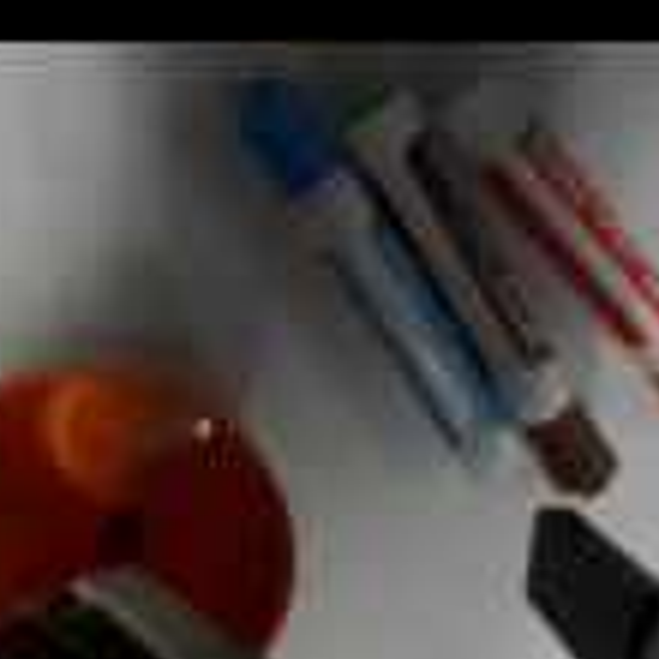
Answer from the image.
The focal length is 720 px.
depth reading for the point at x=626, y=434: 23 centimetres.
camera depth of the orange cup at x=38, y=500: 19 centimetres.
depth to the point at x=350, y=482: 22 centimetres.
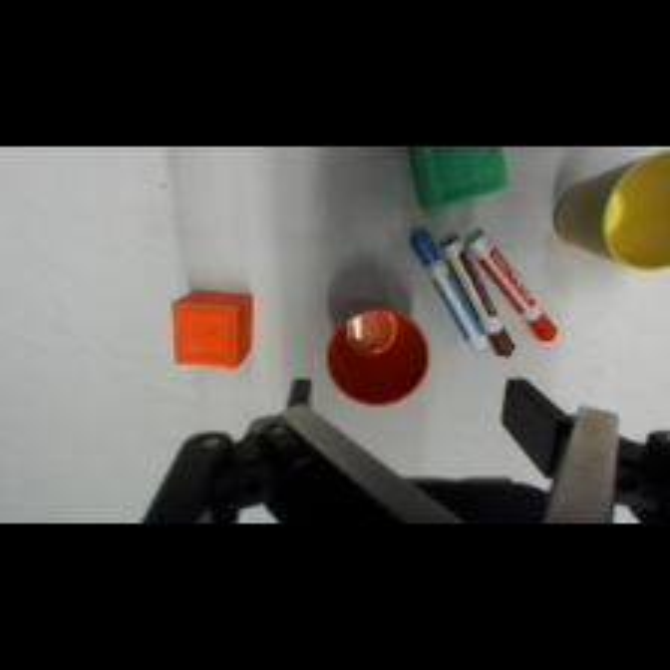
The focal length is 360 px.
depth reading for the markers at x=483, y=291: 33 centimetres.
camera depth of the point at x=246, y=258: 34 centimetres.
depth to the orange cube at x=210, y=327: 31 centimetres.
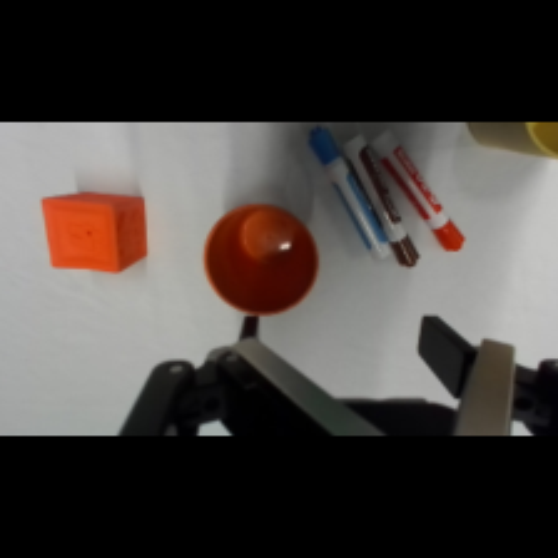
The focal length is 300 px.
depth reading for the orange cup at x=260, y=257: 29 centimetres.
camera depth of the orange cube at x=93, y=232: 24 centimetres.
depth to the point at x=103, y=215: 23 centimetres.
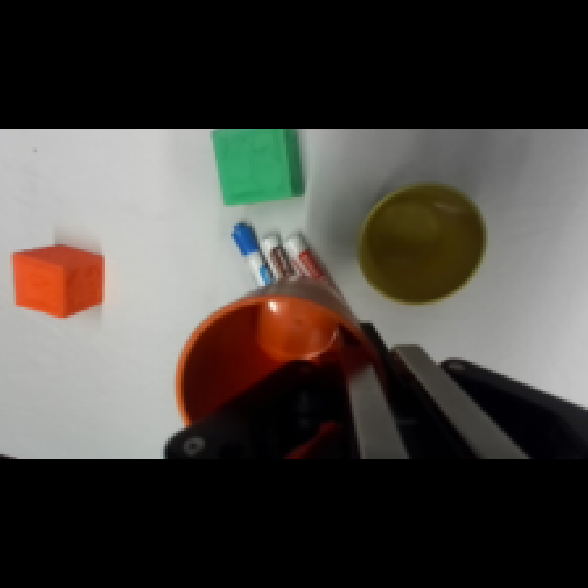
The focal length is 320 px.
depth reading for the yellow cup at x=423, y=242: 28 centimetres.
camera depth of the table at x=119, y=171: 31 centimetres.
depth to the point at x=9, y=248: 36 centimetres.
